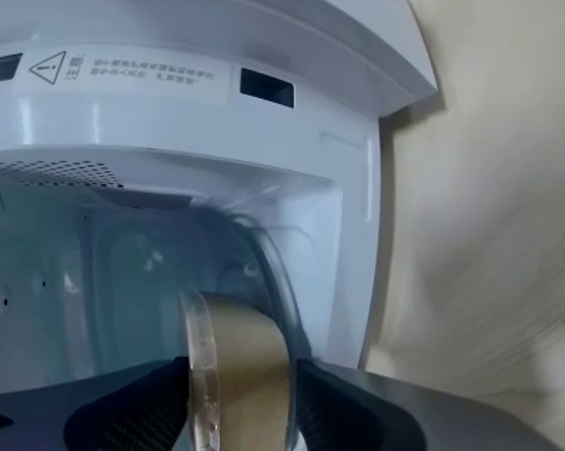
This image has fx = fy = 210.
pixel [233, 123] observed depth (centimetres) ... 7.1
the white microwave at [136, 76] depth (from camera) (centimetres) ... 5.3
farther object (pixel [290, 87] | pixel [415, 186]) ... pixel [415, 186]
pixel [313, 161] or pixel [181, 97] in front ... pixel [181, 97]
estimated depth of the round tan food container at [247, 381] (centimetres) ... 7.7
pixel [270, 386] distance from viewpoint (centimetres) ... 8.2
